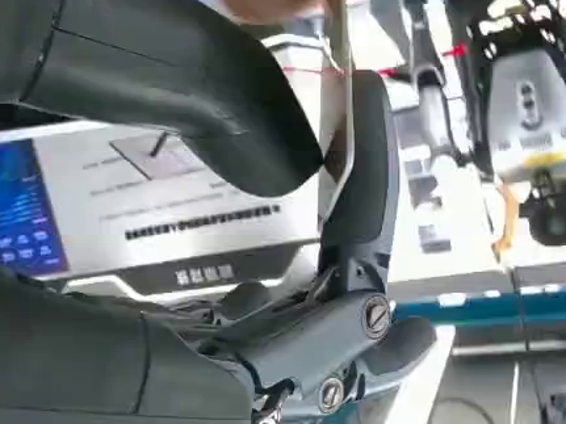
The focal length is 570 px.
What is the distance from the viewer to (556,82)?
1.527 meters

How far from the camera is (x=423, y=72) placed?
172.2 centimetres

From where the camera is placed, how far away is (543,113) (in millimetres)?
1545

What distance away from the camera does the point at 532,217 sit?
5.813ft

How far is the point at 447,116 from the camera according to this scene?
1.729 m
